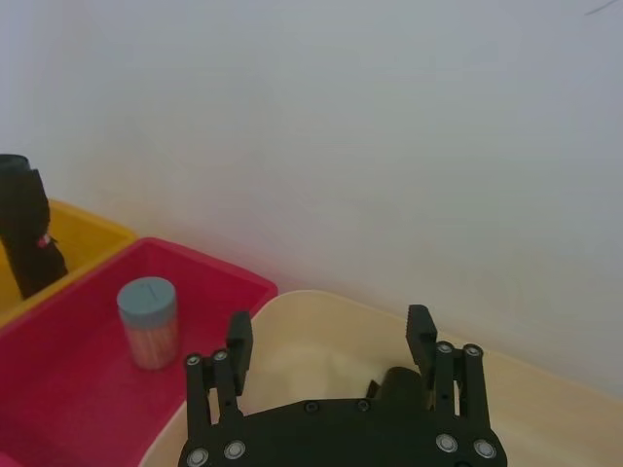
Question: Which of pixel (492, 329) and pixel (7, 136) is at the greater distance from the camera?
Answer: Pixel (7, 136)

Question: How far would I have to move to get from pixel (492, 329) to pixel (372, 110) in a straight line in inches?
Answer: 9.7 inches

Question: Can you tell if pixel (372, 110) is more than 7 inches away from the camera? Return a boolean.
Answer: True

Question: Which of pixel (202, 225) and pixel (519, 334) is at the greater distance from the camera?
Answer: Pixel (202, 225)

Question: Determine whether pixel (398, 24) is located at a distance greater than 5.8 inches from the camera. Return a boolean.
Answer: True

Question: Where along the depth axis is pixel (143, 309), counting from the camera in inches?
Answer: 13.3 inches

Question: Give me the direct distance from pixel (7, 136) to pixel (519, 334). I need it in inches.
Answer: 29.8 inches

